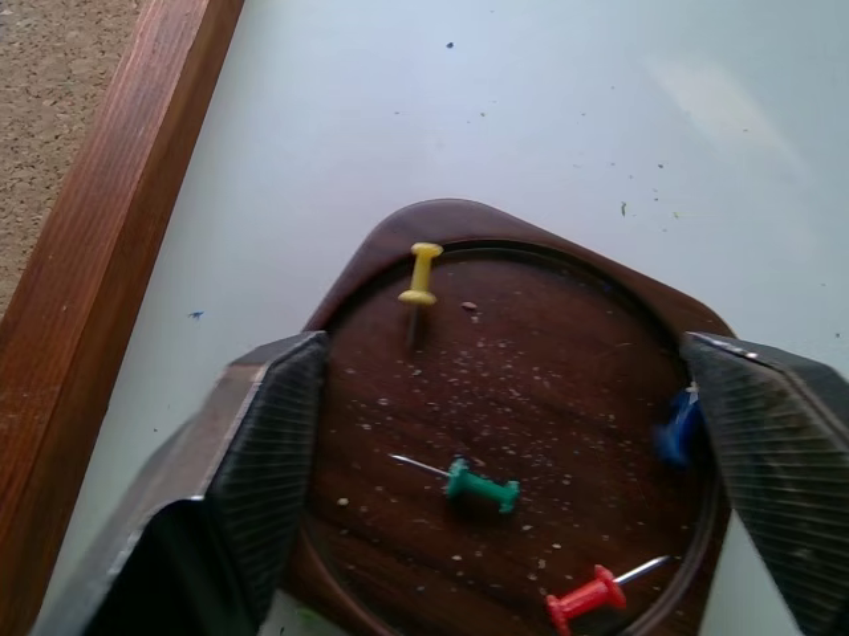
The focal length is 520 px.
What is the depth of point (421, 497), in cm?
10.0
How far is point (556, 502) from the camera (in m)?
0.102
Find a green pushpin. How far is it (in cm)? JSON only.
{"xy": [460, 477], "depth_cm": 9.4}
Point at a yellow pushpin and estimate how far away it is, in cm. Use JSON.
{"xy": [419, 297], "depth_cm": 11.0}
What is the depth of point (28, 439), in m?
0.092
